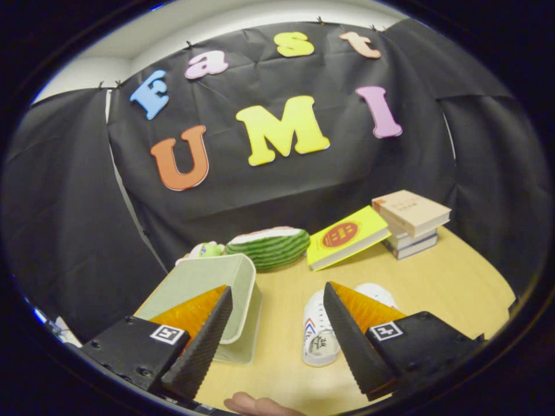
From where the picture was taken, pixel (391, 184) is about 748 millimetres away.
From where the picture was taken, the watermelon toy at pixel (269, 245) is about 558 millimetres away.
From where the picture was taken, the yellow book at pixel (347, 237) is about 542 millimetres away.
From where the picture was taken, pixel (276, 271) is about 590 millimetres away.
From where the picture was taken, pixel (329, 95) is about 666 millimetres away.
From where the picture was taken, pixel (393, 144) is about 689 millimetres away.
